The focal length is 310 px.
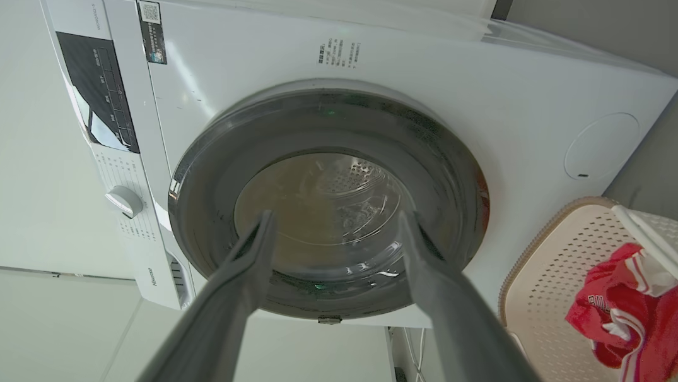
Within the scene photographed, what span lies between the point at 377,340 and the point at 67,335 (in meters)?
1.249

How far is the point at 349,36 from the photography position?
36.4cm

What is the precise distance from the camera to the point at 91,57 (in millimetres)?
372

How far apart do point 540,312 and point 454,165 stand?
14.37 inches

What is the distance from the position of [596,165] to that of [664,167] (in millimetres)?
90

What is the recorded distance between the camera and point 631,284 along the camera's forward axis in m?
0.376

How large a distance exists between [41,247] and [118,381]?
66.3 cm

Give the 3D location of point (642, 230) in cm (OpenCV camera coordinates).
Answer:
(33.7, 4.4, 34.0)

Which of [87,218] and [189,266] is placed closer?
[189,266]

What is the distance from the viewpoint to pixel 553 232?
48.2cm

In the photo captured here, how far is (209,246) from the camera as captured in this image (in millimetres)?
516

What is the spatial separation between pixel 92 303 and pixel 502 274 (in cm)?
146.2

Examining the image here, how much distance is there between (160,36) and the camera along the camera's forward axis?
0.356m

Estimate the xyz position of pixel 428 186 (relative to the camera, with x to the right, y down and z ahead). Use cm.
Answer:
(12.6, -0.6, 44.9)

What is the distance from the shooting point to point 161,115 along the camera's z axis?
0.413 m

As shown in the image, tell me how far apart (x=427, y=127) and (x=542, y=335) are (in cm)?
44.6

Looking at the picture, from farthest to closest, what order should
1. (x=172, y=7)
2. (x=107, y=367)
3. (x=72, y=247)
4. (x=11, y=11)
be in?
(x=72, y=247) > (x=107, y=367) > (x=11, y=11) > (x=172, y=7)

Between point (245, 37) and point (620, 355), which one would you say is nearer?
point (245, 37)

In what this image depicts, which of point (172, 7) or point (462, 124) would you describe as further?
point (462, 124)

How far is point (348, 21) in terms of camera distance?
1.177ft

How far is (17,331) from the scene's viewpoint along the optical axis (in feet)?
3.432

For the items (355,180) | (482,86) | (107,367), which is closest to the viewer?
(482,86)

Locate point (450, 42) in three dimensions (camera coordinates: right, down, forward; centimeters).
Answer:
(13.0, -17.4, 37.4)
